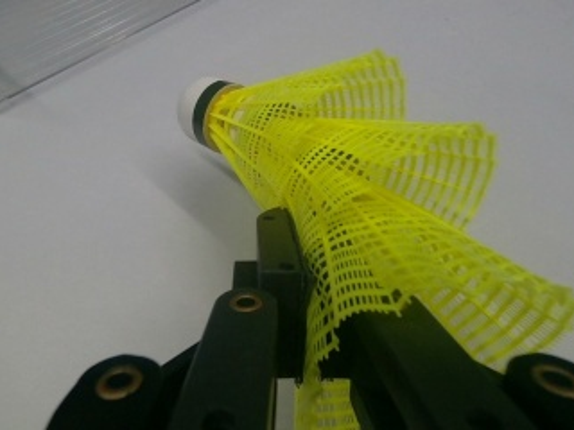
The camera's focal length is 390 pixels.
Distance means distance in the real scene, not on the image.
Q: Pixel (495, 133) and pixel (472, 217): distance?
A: 6.1 cm.
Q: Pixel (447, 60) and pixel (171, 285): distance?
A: 19.6 cm.
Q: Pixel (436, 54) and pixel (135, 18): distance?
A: 19.3 cm.
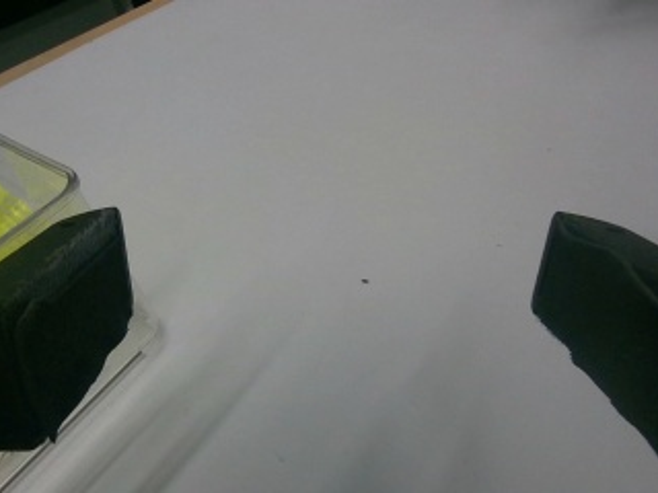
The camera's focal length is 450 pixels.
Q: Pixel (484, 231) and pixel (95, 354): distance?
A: 16.7 cm.
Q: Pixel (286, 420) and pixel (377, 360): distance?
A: 3.8 cm.
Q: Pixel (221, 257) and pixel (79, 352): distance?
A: 13.3 cm.
